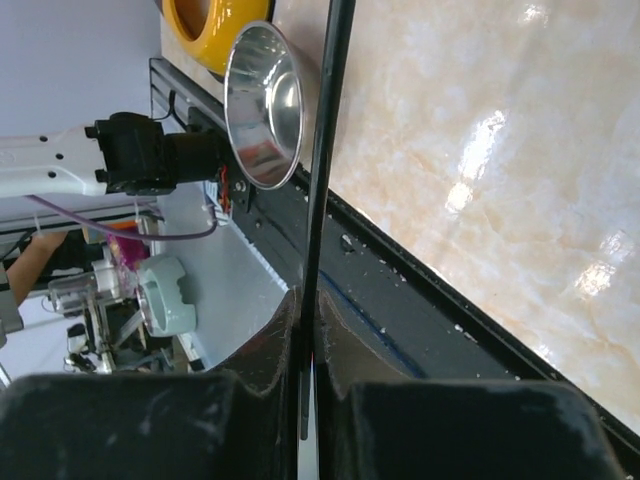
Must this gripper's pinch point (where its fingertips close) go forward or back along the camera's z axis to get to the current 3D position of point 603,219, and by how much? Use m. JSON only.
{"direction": "forward", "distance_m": 0.035}

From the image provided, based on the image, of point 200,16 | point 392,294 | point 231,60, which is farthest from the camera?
point 200,16

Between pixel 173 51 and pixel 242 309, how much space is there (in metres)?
0.402

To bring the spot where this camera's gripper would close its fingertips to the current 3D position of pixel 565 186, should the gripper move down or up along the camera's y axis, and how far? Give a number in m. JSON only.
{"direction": "up", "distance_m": 0.049}

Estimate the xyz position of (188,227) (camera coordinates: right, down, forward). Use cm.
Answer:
(-22.9, -2.8, 68.2)

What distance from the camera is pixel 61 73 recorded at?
61.7 centimetres

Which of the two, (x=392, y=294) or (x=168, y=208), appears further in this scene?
(x=168, y=208)

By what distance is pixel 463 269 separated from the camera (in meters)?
0.254

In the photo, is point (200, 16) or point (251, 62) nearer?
point (251, 62)

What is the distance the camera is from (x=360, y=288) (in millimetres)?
338

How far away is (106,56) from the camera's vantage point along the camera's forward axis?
2.101 feet

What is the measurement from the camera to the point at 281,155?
38.5 centimetres

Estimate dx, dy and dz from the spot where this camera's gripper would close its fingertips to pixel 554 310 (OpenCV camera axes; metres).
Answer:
(0.131, 0.016, 0.062)

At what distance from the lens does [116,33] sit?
0.630 m

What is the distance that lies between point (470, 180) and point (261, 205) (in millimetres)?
269

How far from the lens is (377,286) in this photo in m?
0.322

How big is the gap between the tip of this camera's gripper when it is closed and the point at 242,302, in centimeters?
42.3

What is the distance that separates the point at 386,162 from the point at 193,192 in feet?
1.377

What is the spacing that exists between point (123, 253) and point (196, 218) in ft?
1.419

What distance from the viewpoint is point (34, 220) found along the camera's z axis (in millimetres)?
706

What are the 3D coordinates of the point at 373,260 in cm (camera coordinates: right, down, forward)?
(4.4, 1.4, 31.9)

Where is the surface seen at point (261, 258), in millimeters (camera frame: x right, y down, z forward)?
(-71, 18, 477)

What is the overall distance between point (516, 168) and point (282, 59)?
238 millimetres

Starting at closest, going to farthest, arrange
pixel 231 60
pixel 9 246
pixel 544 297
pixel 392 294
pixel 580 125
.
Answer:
pixel 580 125, pixel 544 297, pixel 392 294, pixel 231 60, pixel 9 246

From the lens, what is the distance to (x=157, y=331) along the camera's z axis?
0.820 m

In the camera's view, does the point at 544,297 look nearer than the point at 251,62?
Yes

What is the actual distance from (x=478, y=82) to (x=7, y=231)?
80.0 centimetres
